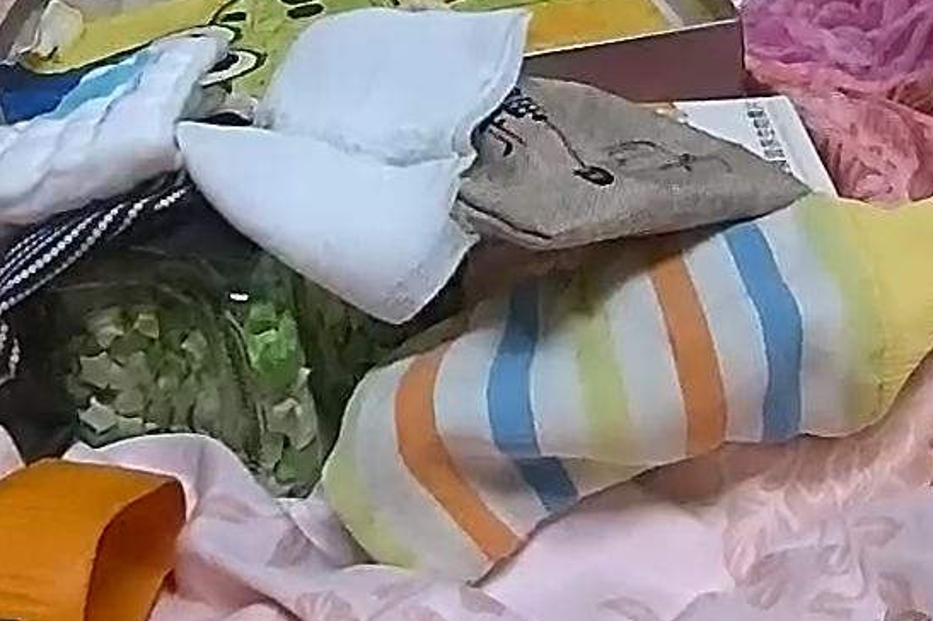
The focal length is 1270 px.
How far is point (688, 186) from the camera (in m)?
0.352
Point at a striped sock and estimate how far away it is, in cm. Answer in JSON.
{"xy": [659, 374], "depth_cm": 32.7}
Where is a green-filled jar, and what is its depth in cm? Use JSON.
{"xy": [181, 365], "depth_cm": 38.5}
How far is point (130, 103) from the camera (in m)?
0.374
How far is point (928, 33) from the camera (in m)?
0.516
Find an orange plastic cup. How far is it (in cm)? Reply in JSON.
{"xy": [62, 553], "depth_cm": 29.6}
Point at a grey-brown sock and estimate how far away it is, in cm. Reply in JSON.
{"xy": [608, 178], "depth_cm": 34.2}
